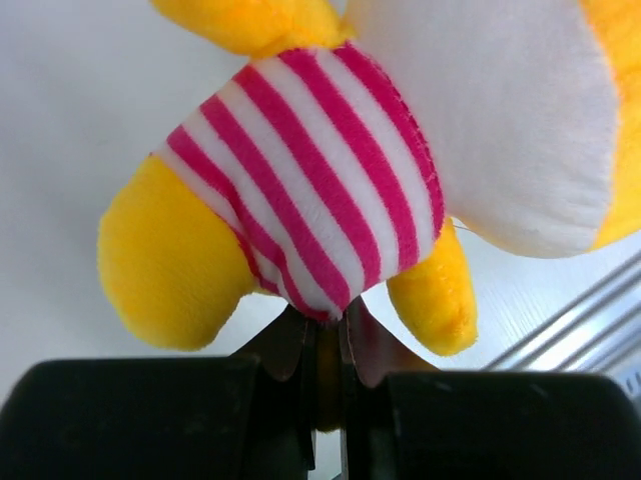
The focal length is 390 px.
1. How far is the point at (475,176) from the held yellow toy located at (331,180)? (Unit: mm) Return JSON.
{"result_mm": 38}
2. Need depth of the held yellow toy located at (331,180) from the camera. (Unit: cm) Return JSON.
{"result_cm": 9.3}
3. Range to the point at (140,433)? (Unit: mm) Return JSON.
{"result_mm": 30}
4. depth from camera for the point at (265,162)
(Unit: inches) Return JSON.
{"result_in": 3.8}
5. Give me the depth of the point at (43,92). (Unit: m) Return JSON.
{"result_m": 0.211}
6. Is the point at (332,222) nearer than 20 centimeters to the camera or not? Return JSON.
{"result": true}
